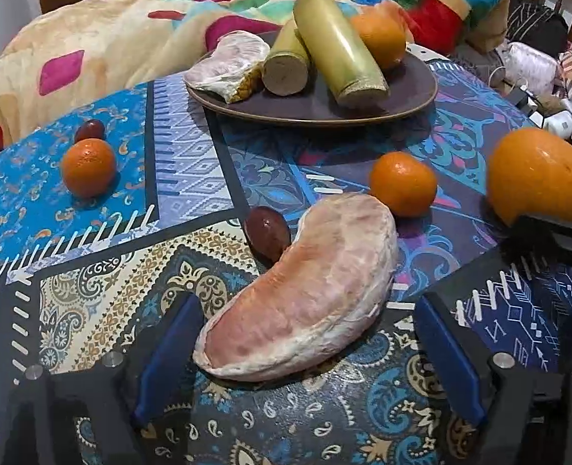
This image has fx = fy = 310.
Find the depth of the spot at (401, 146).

Depth: 0.178 metres.

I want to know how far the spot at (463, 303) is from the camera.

It's about 0.114 metres away.

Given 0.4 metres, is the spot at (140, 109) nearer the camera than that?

Yes

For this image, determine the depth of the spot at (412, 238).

It's about 0.137 metres away.

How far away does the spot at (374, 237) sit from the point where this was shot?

Estimated at 0.111 metres.

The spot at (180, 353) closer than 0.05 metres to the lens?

No

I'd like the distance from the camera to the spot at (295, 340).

0.095 metres, roughly.

